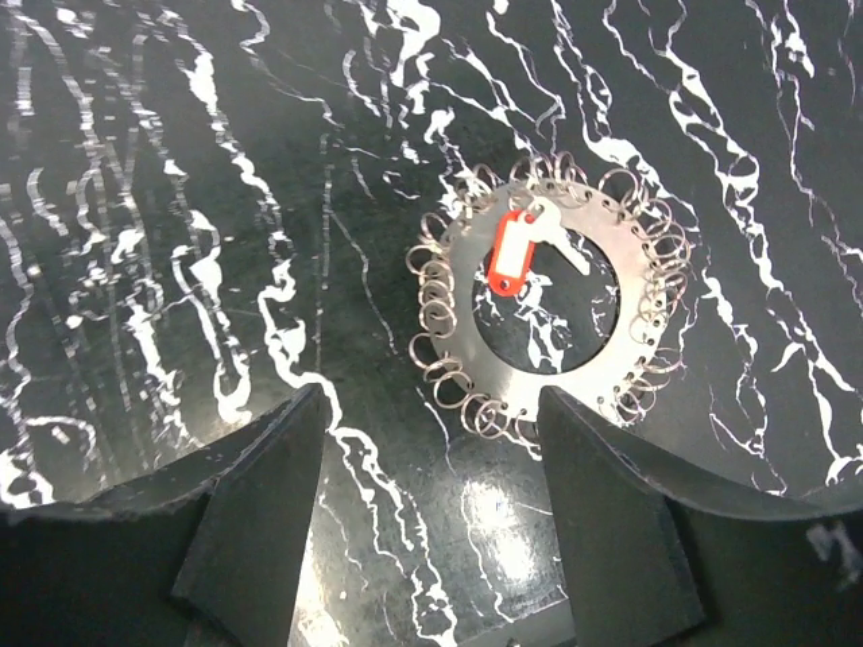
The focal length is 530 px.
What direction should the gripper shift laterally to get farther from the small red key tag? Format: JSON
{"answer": "left"}
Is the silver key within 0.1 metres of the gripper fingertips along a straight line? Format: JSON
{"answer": false}
